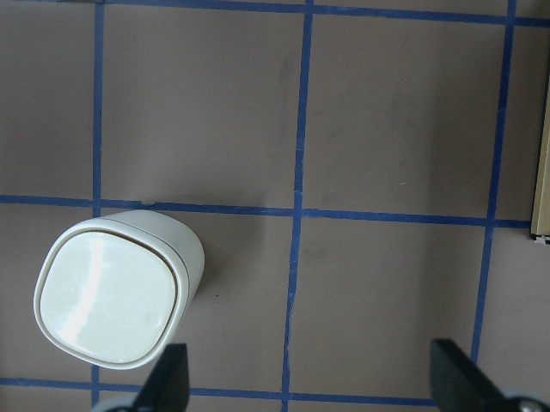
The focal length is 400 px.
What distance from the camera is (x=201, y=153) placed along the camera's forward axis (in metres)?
0.47

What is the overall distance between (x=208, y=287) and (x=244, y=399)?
0.15 meters

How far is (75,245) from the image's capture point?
347mm

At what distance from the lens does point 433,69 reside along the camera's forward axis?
1.516 ft

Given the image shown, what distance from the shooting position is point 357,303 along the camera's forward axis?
0.49 m

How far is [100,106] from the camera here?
46.2cm

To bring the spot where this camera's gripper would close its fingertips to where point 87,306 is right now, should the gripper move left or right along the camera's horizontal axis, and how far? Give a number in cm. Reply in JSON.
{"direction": "left", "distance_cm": 18.4}

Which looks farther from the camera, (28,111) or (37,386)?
(37,386)

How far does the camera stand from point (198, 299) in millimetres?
493

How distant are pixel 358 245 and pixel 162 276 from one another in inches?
9.50

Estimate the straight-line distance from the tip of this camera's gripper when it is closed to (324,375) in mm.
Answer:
384

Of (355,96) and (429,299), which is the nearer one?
(355,96)

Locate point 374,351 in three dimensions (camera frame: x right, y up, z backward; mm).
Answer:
(119, -188, -503)

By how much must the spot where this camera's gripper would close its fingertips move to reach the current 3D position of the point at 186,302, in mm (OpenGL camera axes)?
(-100, -35, -218)

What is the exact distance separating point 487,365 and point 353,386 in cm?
17.4

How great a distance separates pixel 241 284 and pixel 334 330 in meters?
0.13

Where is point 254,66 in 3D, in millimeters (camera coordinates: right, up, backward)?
(-29, 159, -460)

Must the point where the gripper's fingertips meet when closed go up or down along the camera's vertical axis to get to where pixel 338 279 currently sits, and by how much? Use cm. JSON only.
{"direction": "down", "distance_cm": 3.4}

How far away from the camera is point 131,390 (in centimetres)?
50.7

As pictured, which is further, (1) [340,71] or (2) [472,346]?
(2) [472,346]

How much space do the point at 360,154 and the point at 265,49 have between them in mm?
164

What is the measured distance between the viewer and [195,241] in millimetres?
449

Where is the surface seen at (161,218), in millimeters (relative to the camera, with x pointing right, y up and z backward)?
(-131, -17, -436)

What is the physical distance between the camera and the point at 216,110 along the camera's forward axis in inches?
18.34

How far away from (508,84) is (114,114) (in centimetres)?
46.2
